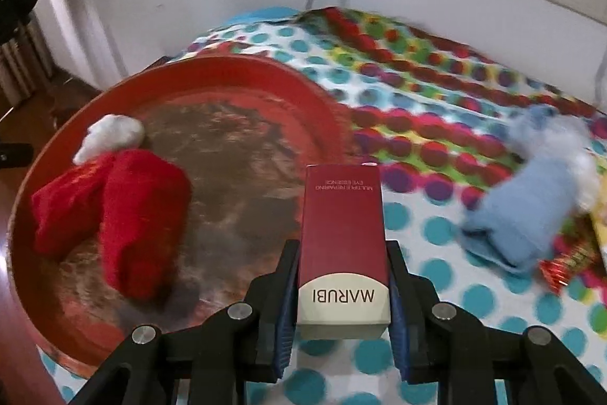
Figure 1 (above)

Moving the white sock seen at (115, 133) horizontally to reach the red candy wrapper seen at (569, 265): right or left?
right
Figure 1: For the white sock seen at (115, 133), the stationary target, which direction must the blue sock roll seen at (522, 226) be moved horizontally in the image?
left
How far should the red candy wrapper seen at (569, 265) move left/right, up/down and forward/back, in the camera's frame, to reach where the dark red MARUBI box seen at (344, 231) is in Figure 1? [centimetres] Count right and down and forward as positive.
[-15.7, -4.7, -6.9]
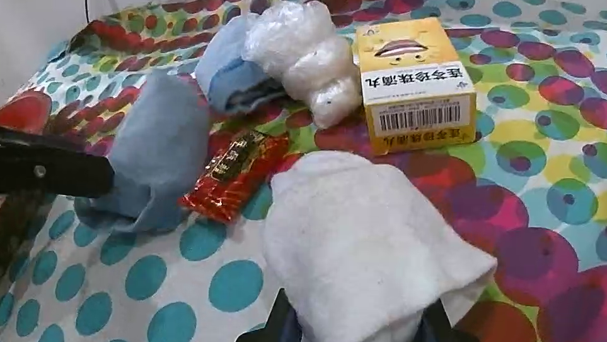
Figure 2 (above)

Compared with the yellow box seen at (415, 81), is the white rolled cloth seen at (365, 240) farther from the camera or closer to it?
closer
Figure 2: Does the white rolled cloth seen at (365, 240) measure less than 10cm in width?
Yes.
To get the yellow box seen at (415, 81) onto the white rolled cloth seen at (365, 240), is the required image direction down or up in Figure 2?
down
